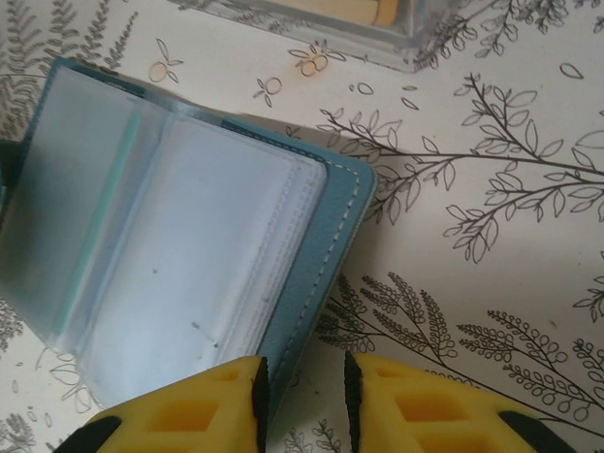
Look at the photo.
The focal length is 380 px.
**Question:** please estimate depth for the spot at (246, 323)
In inches, please. Tell me briefly.
**Answer:** The depth at the spot at (246, 323) is 3.9 in.

**Question:** How far back from the lens is the spot at (397, 34)? In inches, please. Use a full sentence.
**Answer:** Looking through the camera, the spot at (397, 34) is about 3.8 in away.

**Question:** Which is farther out, the spot at (465, 416) or the spot at (523, 307)? Use a full sentence.
**Answer:** Of the spot at (465, 416) and the spot at (523, 307), the one sitting further away is the spot at (523, 307).

**Question:** Compute the depth of the spot at (532, 44) in camera coordinates. In inches, please. Answer in a sentence.
**Answer:** The distance between the camera and the spot at (532, 44) comes out to 3.7 in.

**Question:** I'm wondering how far the spot at (465, 416) is from the spot at (523, 307). In inches, please. Use a full sentence.
**Answer:** The direct distance between the spot at (523, 307) and the spot at (465, 416) works out to 1.5 in.

**Question:** Give the 3D distance separating the spot at (112, 119) and the spot at (397, 34). In inches, please. Use a full sentence.
**Answer:** The spot at (397, 34) lies at a distance from the spot at (112, 119) of about 3.9 in.

**Question:** Which is closer to the camera if you compare the spot at (112, 119) and the spot at (30, 365)? Use a full sentence.
**Answer:** Depth-wise, of the spot at (112, 119) and the spot at (30, 365), the nearer is the spot at (112, 119).

